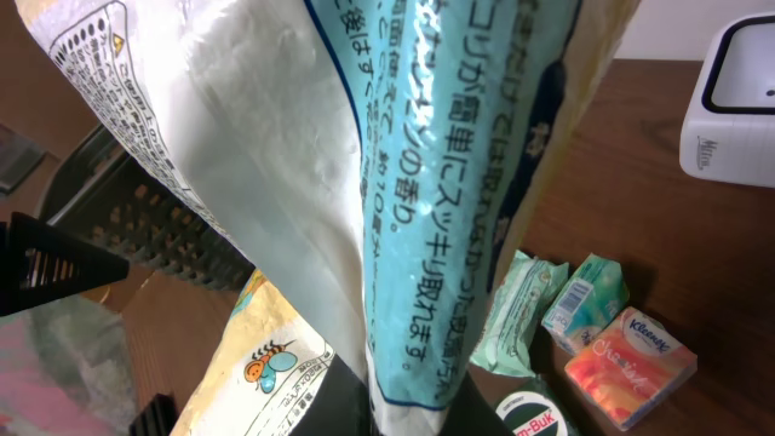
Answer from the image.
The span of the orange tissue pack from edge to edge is 2.9in.
